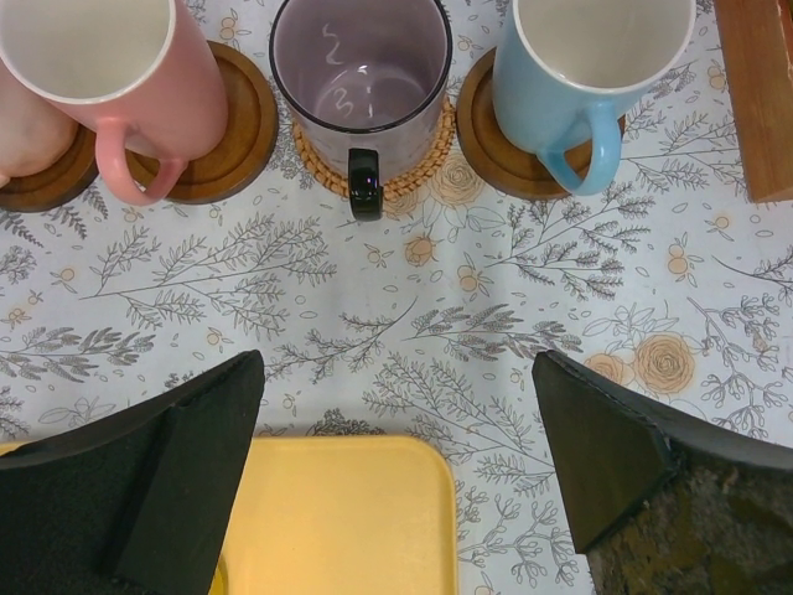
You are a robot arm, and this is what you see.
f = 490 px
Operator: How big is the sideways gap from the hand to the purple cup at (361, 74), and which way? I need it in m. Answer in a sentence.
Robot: Relative to the jaws, the side-to-side position of the purple cup at (361, 74) is 0.026 m left.
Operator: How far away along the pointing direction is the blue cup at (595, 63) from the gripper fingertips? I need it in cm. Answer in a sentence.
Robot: The axial distance from the jaws to the blue cup at (595, 63) is 20.8 cm.
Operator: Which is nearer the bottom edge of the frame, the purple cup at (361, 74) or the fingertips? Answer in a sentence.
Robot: The fingertips are closer to the bottom edge than the purple cup at (361, 74).
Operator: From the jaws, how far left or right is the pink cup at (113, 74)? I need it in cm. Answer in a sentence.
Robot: The side offset from the fingertips to the pink cup at (113, 74) works out to 17.0 cm left.
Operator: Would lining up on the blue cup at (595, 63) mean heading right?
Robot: yes
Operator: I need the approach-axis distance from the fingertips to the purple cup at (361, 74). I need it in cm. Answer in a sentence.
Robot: Along the tool axis, the purple cup at (361, 74) sits beyond the tool tip by 23.0 cm.
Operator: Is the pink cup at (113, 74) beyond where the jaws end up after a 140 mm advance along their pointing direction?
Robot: yes
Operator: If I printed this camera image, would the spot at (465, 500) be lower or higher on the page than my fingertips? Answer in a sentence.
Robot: In the camera image, the spot at (465, 500) appears lower than the fingertips.
